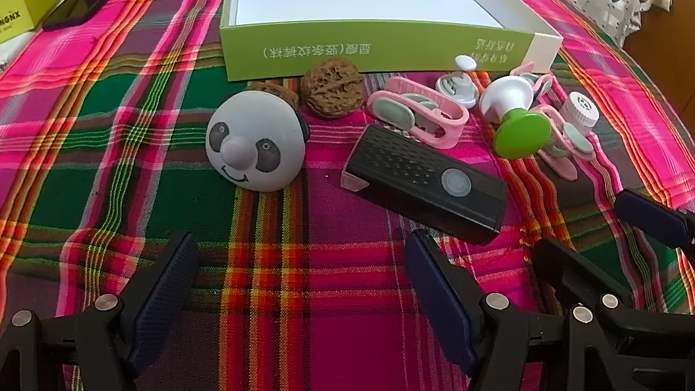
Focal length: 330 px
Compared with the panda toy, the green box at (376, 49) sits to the right in the photo.
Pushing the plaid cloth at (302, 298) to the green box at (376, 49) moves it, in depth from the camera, farther
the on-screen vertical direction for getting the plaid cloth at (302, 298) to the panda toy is up
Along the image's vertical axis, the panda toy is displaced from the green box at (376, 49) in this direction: down.
